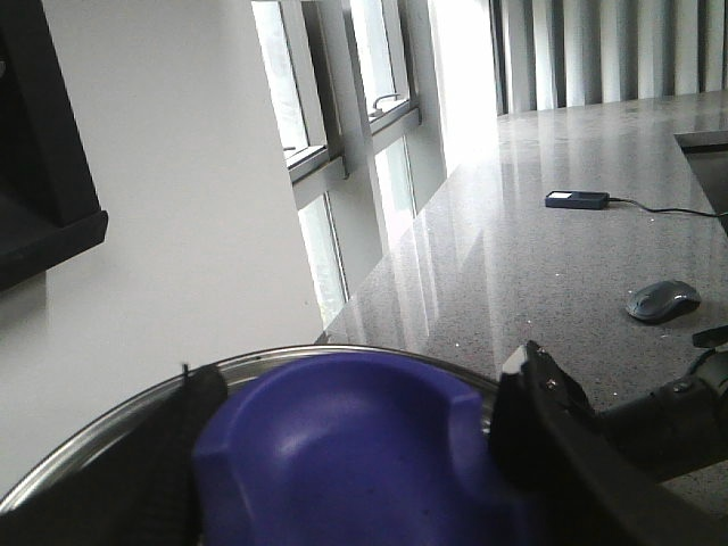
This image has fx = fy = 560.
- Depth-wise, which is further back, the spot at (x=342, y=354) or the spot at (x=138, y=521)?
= spot at (x=342, y=354)
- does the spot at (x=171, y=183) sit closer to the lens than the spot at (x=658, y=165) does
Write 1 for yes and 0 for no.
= 1
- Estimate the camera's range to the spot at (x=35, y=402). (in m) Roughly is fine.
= 0.42
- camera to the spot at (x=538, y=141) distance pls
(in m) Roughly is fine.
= 1.87
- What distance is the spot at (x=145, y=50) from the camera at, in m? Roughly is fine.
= 0.52
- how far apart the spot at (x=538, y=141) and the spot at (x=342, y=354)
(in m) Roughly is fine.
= 1.90
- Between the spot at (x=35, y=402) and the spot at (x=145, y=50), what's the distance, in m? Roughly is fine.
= 0.31
